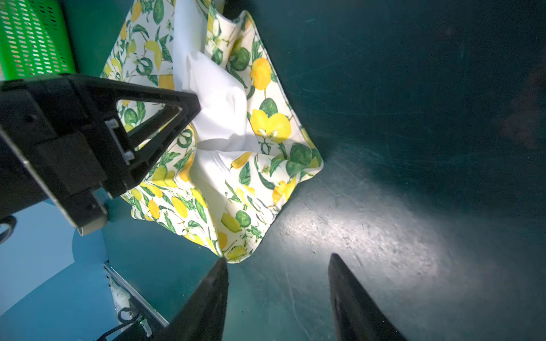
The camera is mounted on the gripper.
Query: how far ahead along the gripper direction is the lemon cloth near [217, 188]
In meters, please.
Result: around 0.087 m
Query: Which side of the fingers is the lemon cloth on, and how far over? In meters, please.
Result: 0.051 m to the left
